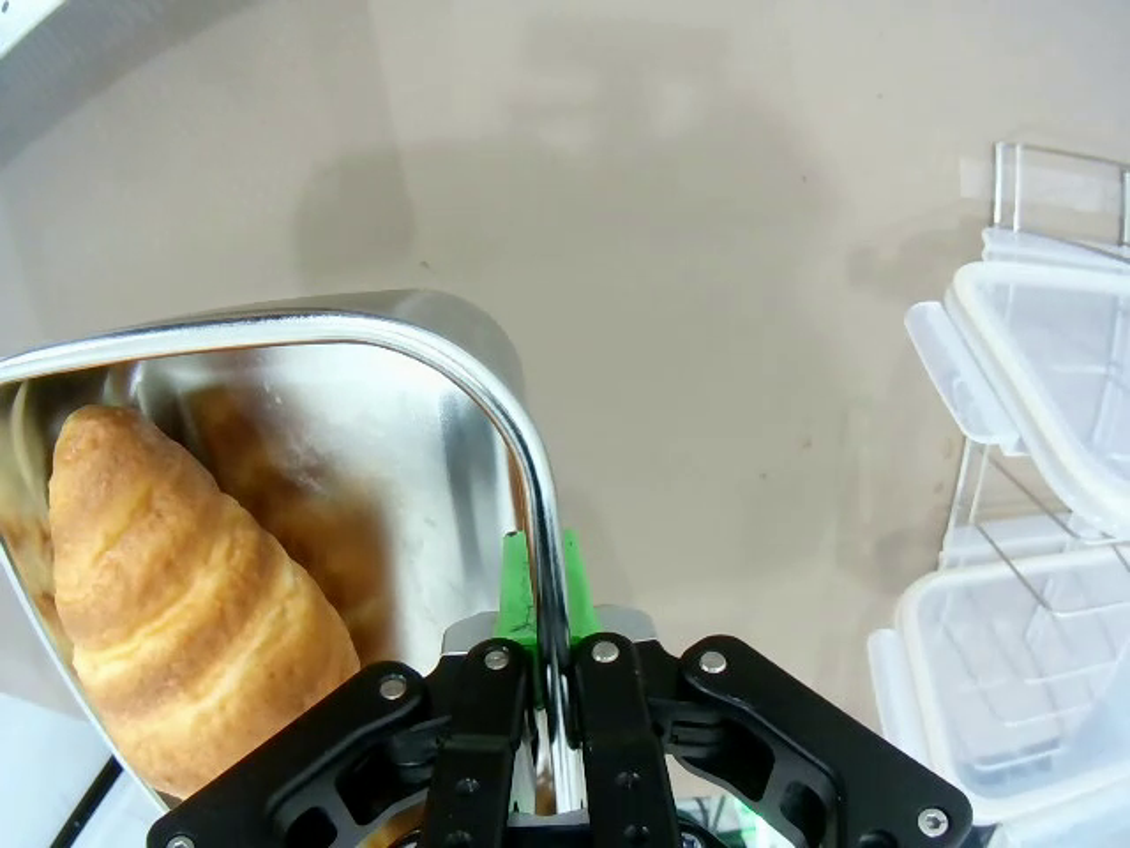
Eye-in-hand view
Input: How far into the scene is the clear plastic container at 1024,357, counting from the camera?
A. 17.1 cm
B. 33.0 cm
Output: A. 17.1 cm
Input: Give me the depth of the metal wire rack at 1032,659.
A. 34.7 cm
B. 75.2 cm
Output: A. 34.7 cm
